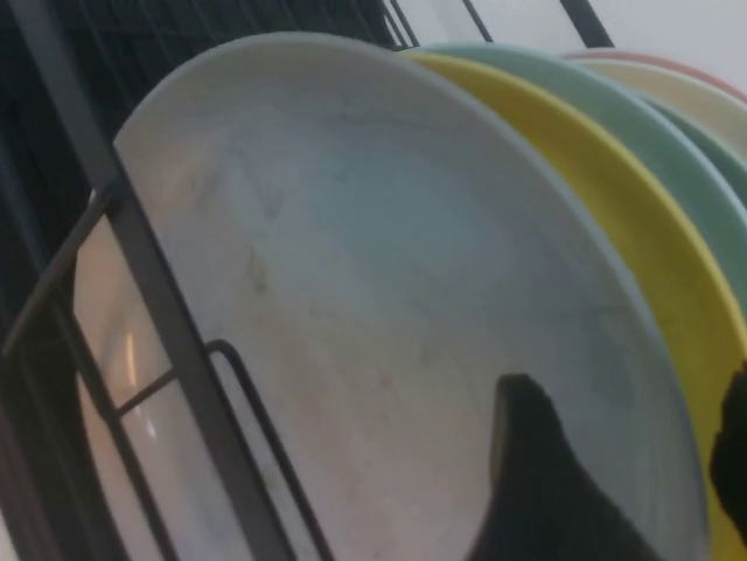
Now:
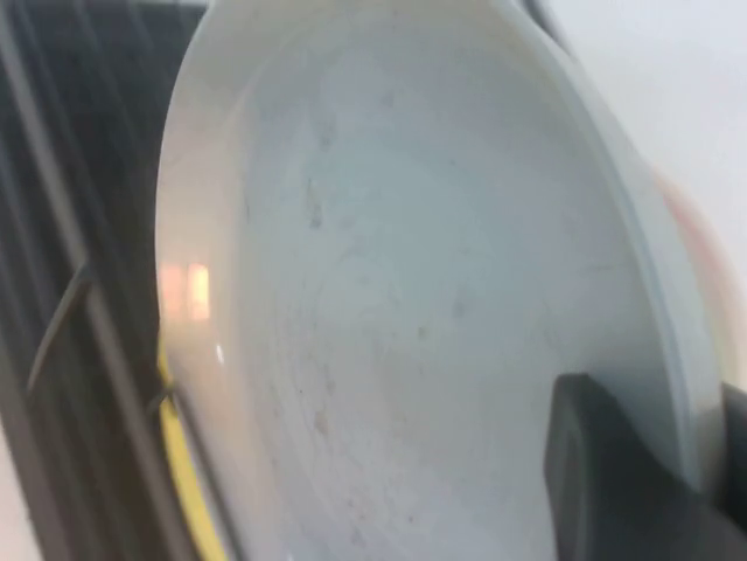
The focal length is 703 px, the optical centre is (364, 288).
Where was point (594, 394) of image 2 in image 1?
on the gripper
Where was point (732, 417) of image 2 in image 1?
on the gripper
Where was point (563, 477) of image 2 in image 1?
on the gripper
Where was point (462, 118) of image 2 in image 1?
out of view
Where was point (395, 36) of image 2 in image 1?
out of view
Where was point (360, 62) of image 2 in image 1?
out of view
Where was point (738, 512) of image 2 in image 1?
on the gripper
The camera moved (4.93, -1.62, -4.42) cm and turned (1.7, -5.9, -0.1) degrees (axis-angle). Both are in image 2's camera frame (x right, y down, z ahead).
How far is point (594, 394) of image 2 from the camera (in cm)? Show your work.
Same point in image 1: it moves with the camera, so can't triangulate
Estimated depth ≈ 10.4 cm
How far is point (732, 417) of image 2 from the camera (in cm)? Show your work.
Same point in image 1: it moves with the camera, so can't triangulate
Estimated depth ≈ 9.8 cm
